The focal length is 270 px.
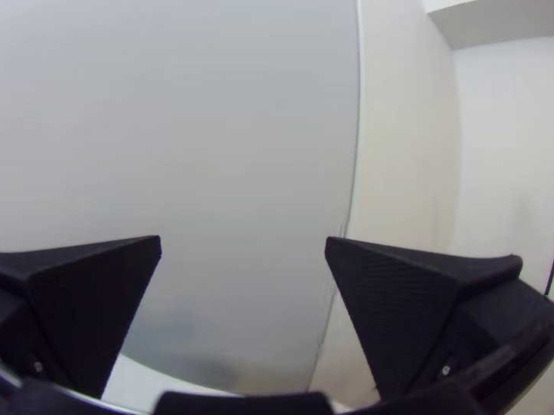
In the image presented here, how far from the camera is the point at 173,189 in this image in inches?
14.34

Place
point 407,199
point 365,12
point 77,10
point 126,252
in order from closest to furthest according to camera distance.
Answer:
point 126,252, point 77,10, point 365,12, point 407,199

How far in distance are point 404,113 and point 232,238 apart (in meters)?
0.648

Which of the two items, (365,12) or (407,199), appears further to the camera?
(407,199)

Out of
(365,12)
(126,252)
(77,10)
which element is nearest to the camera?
(126,252)

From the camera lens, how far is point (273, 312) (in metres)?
0.512

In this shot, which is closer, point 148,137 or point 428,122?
point 148,137

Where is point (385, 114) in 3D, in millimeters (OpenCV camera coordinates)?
(303, -243, 651)

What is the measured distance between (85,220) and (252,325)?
358mm

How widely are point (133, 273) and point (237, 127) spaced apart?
0.366 m

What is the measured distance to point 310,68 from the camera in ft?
1.595

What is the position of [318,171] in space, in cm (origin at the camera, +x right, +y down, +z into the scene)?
(8.4, -7.1, 53.1)

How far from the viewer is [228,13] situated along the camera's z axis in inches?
14.29

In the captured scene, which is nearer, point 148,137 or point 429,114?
point 148,137

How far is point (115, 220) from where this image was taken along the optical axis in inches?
12.54

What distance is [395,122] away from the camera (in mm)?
687

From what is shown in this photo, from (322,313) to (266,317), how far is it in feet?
0.559

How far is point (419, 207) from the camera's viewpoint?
847mm

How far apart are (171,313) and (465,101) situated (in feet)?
5.199

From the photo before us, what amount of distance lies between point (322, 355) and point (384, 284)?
2.264 ft

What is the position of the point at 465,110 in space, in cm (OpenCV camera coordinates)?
(105.3, -48.1, 110.5)

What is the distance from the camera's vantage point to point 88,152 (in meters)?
0.282

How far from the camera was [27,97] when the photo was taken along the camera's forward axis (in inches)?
8.25
